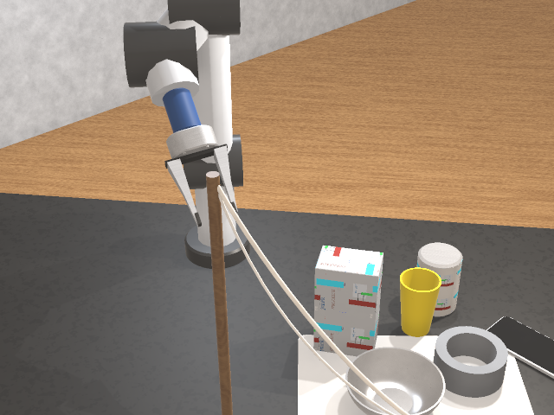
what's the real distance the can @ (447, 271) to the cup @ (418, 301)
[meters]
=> roughly 0.08 meters
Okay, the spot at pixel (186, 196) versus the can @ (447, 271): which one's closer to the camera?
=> the spot at pixel (186, 196)
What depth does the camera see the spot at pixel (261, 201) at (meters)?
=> roughly 2.98 meters
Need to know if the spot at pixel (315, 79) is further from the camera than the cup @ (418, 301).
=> yes
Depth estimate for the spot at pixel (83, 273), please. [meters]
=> roughly 1.47 meters
